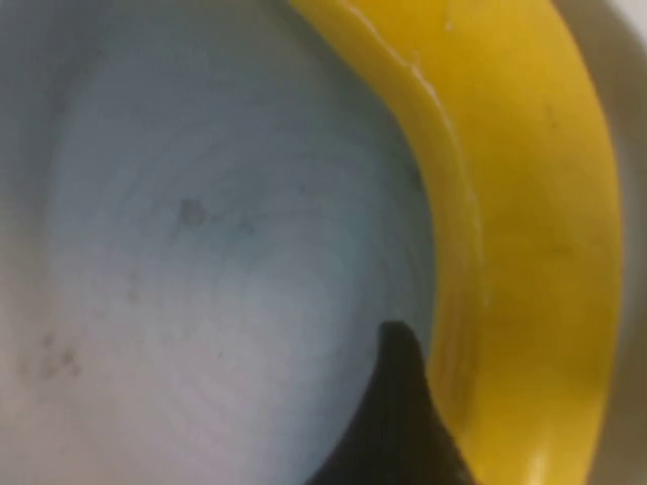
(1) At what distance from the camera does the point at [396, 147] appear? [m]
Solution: 0.149 metres, roughly.
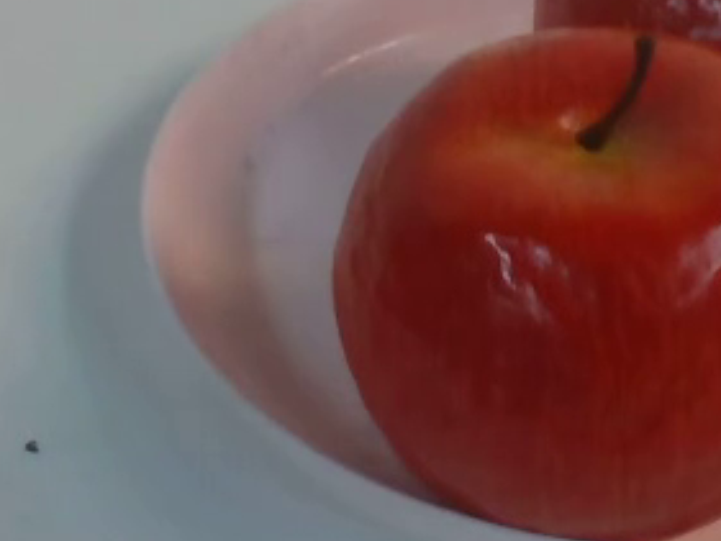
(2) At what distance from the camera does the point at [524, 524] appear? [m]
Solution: 0.246 metres, roughly.
